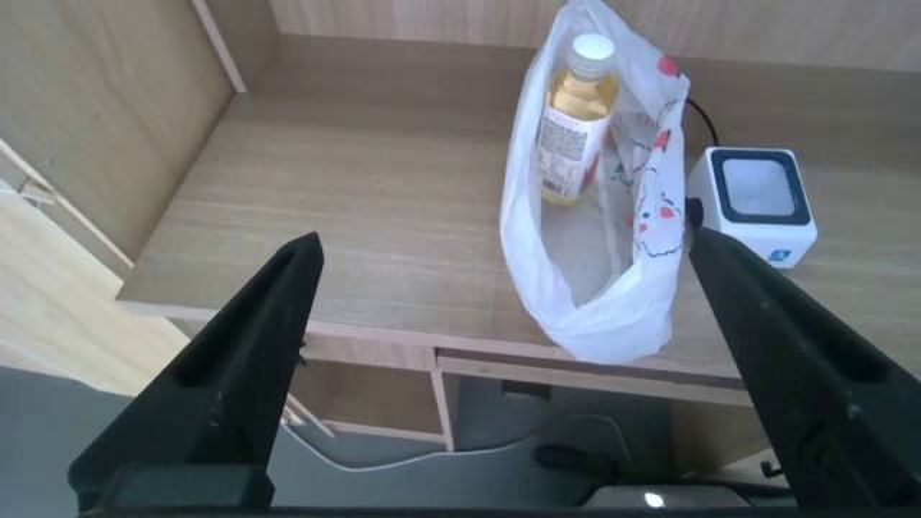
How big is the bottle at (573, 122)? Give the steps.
Real span: about 17.1 cm
Edge pixels: (550, 202), (599, 35)
Span in pixels = sqrt((599 - 550)^2 + (202 - 35)^2) = 174 px
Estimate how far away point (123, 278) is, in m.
0.511
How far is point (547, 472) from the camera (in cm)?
99.0
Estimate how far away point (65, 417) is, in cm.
109.8
